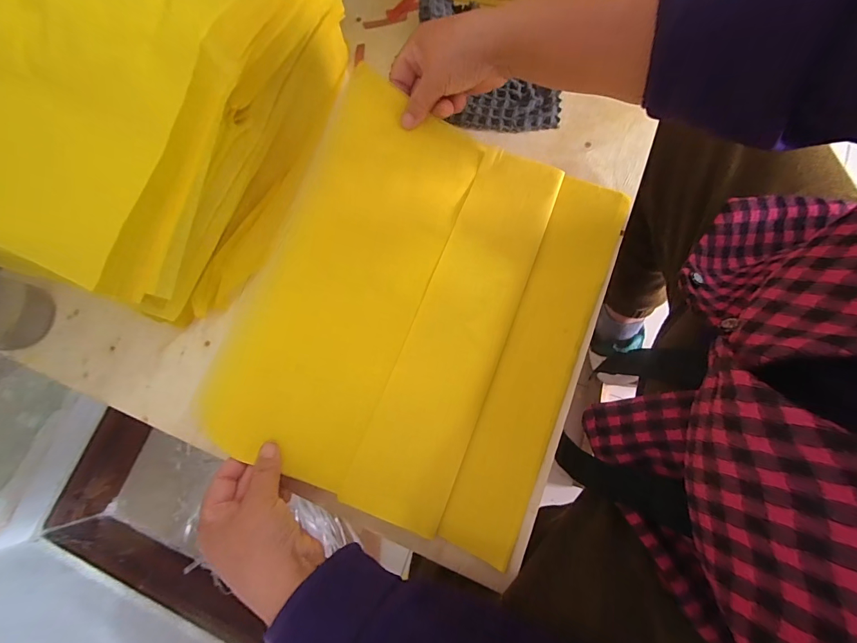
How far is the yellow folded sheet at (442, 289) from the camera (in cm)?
32.9
